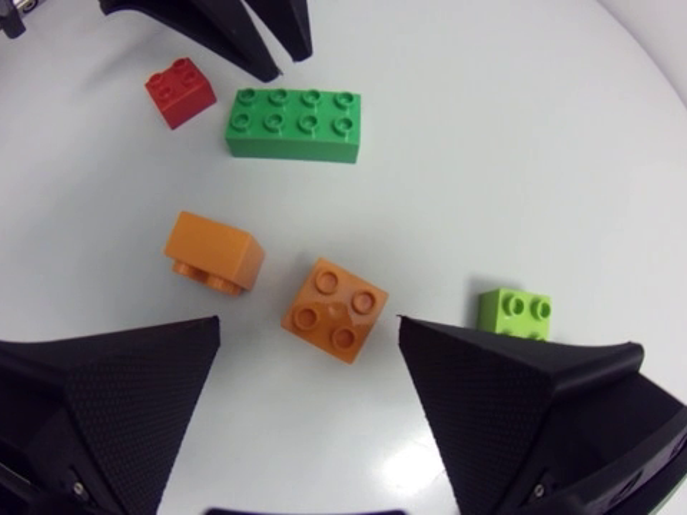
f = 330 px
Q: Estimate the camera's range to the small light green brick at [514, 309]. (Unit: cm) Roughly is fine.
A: 12
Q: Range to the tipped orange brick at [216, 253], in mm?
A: 116
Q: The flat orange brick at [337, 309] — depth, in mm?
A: 122
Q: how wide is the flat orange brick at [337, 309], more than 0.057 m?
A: No
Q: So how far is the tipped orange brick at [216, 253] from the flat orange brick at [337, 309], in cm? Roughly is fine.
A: 5
